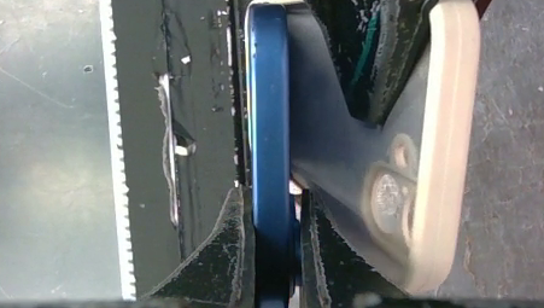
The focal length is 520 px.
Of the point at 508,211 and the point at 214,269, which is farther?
the point at 508,211

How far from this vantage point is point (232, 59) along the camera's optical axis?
446 mm

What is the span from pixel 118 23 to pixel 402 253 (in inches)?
16.44

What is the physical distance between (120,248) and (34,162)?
12.5 centimetres

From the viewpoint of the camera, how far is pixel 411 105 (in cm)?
12.0

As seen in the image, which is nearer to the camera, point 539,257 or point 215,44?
point 539,257

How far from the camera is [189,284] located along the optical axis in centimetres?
8.3

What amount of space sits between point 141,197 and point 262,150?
40.5cm

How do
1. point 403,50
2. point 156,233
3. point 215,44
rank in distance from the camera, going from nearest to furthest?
point 403,50, point 215,44, point 156,233

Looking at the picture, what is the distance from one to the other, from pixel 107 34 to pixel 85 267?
0.229 meters

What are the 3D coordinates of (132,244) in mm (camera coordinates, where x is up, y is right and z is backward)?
(-86, -132, -499)

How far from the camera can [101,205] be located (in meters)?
0.506

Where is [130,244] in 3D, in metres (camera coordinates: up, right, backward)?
(-0.086, -0.133, -0.500)

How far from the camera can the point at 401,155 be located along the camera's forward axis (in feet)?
0.411

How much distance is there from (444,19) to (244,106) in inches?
14.15

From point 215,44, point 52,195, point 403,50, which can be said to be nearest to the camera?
point 403,50

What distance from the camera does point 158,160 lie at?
1.569ft

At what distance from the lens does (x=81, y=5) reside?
48.6cm

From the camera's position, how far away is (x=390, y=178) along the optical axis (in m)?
0.130

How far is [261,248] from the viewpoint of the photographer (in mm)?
100

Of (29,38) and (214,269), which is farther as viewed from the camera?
(29,38)

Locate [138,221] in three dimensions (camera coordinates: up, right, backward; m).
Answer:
(-0.063, -0.125, -0.494)
